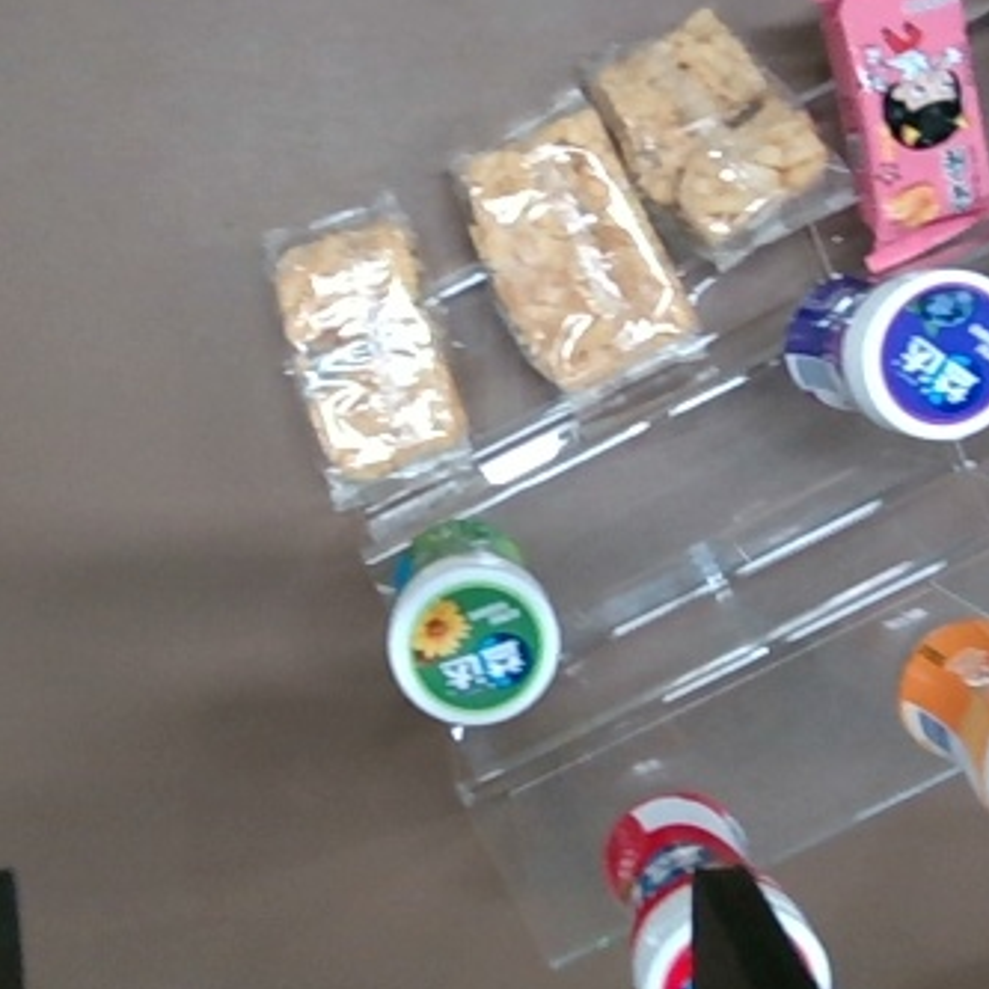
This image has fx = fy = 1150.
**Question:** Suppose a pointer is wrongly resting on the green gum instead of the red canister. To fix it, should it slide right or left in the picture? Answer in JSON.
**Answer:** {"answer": "right"}

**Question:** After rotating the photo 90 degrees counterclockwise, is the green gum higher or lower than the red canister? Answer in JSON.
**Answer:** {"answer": "lower"}

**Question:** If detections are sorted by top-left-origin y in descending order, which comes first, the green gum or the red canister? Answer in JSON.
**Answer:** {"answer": "the red canister"}

